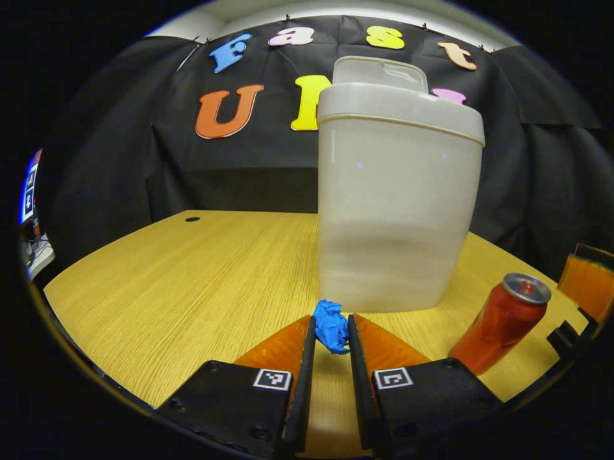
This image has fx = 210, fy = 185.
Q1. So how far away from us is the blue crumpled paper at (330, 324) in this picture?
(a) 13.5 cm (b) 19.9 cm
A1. (a) 13.5 cm

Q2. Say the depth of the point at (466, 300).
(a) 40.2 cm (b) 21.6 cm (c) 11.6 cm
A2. (b) 21.6 cm

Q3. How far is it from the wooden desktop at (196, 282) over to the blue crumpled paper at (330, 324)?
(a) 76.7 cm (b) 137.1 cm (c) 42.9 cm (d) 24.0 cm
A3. (d) 24.0 cm

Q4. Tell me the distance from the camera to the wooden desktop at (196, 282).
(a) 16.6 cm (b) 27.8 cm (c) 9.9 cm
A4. (b) 27.8 cm

